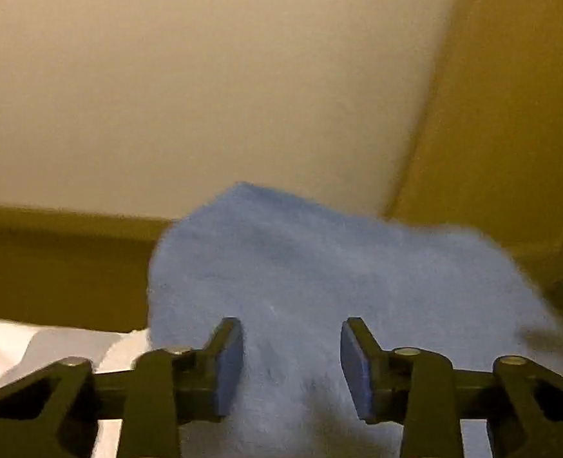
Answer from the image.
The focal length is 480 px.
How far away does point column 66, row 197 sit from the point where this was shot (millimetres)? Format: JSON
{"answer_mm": 1236}
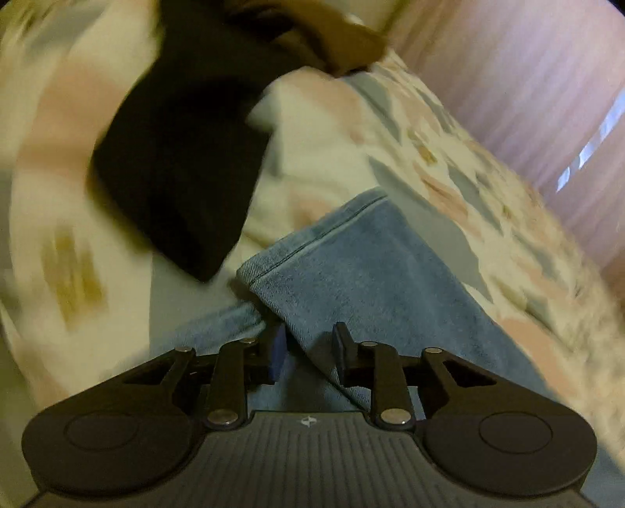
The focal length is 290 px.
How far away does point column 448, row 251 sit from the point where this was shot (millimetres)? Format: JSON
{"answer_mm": 313}
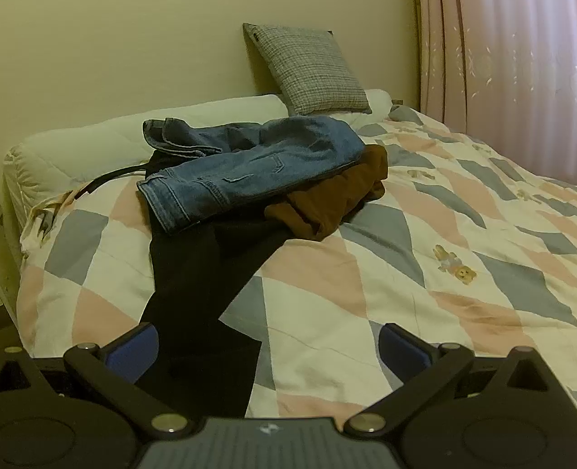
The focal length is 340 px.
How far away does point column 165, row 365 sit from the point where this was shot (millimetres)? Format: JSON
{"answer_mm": 315}
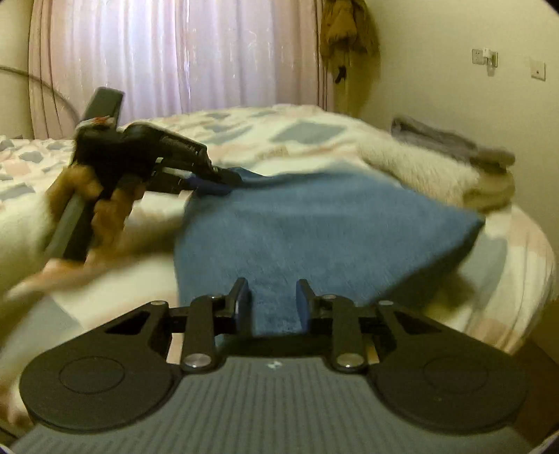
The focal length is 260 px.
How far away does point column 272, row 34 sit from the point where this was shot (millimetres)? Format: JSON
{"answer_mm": 1644}
